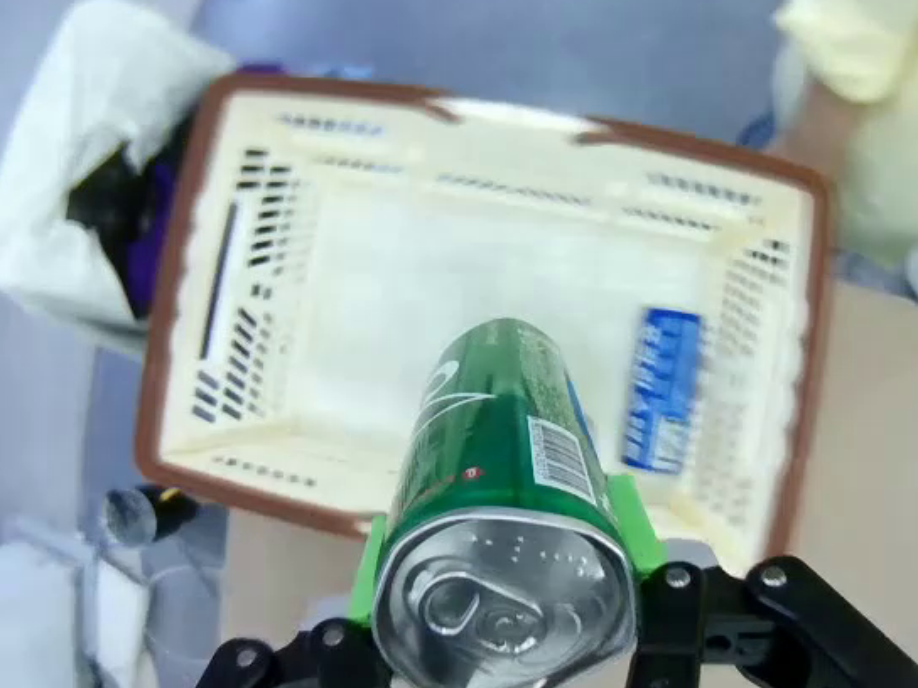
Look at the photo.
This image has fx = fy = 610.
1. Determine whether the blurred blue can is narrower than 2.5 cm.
No
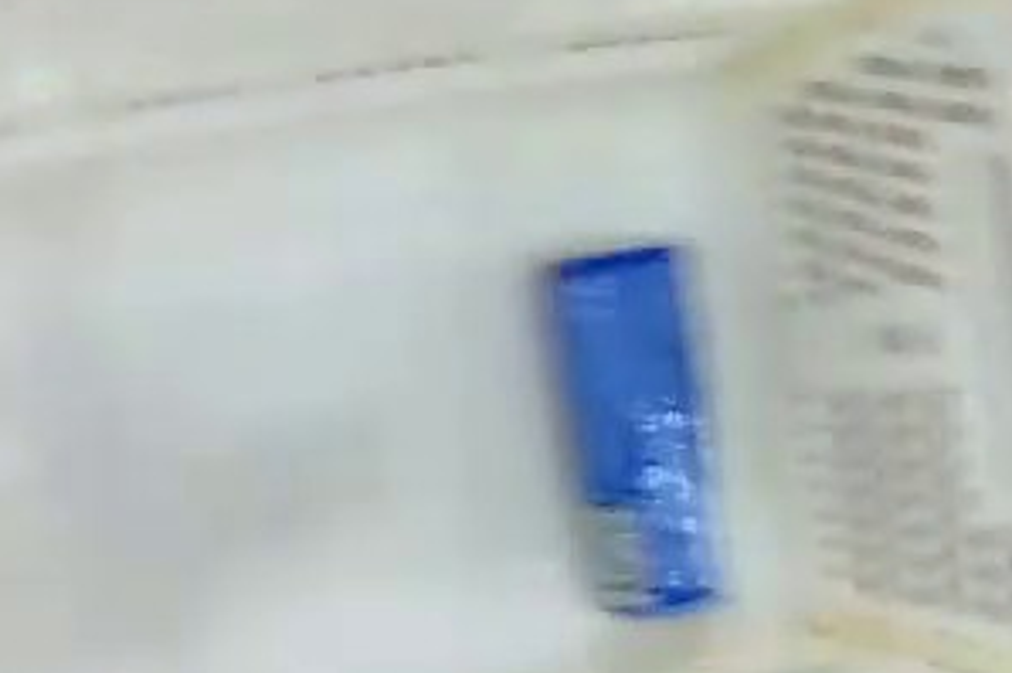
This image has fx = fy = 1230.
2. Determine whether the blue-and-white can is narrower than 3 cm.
No
